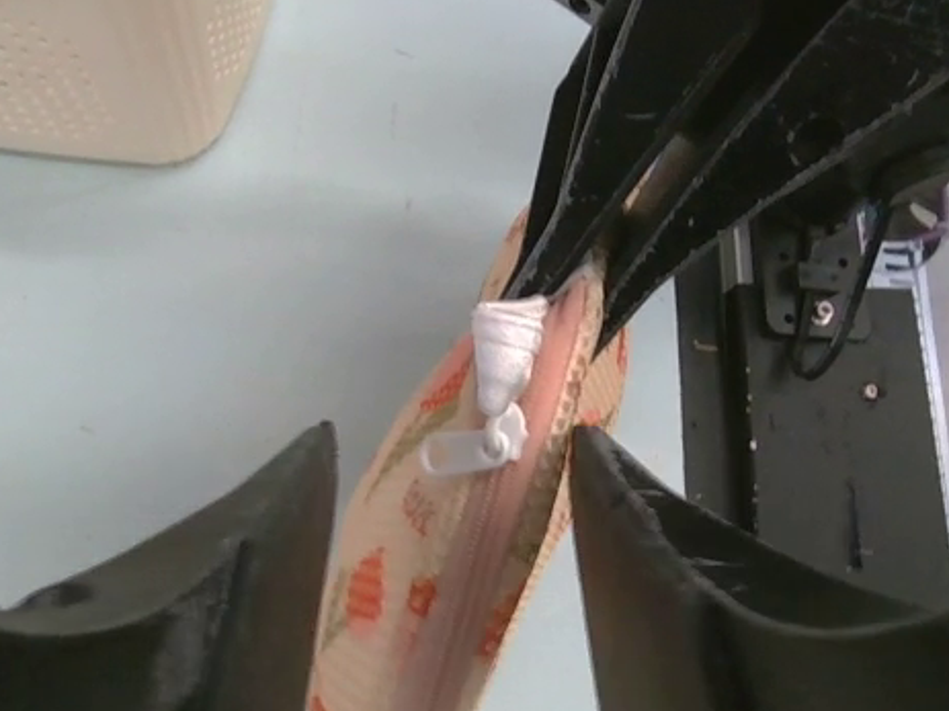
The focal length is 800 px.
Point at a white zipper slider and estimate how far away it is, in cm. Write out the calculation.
Location: (505, 326)
Edge pixels: (461, 475), (531, 297)
Size in the image = √((531 − 461)² + (475 − 297)²) = 191 px
Real size ≈ 3.7 cm
Depth = focal length × real size ÷ size in the image = 800 × 3.7 ÷ 191 = 15.5 cm
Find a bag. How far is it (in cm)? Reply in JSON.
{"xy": [441, 554], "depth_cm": 15.2}
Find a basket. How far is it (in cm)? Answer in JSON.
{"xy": [95, 39], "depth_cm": 33.6}
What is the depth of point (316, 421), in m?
0.429
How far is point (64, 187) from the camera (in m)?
0.444
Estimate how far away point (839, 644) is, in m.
0.046
